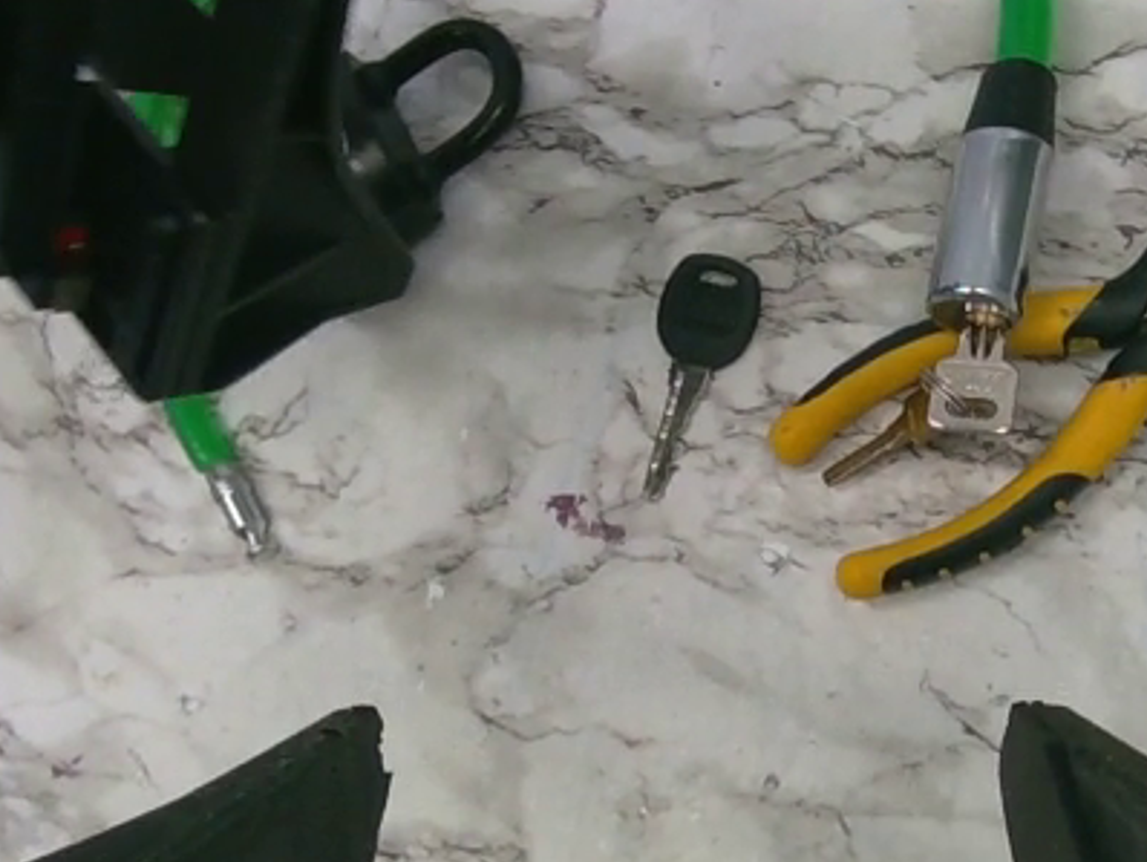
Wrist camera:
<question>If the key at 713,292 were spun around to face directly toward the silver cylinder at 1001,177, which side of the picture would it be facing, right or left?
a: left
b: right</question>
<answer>b</answer>
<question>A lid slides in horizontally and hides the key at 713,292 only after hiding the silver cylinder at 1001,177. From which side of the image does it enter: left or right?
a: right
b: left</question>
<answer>a</answer>
